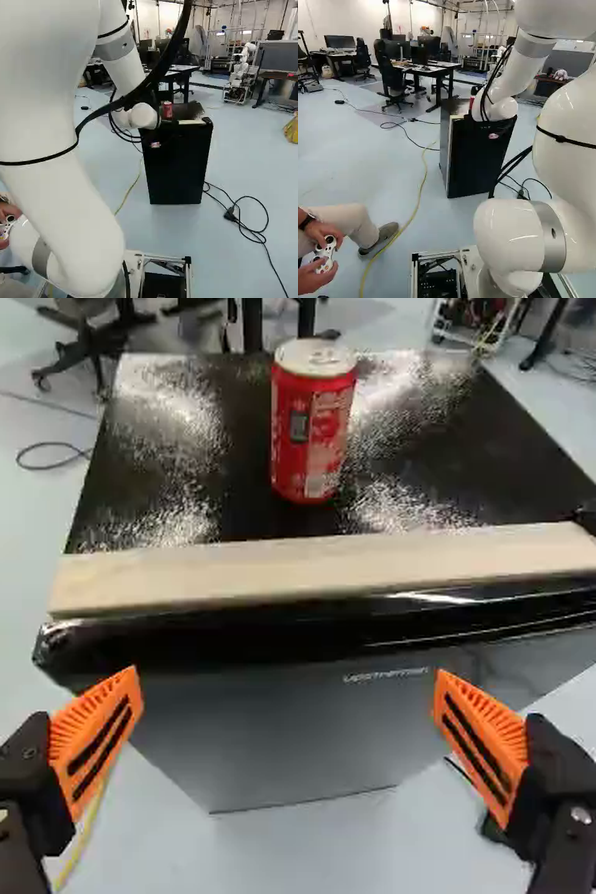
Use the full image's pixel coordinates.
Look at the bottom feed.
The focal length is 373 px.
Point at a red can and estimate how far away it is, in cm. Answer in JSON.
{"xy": [314, 431], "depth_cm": 25.8}
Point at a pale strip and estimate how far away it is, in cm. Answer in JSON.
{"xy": [334, 569], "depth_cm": 27.6}
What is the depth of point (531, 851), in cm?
11.2
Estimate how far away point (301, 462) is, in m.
0.28
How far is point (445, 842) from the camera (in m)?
0.86
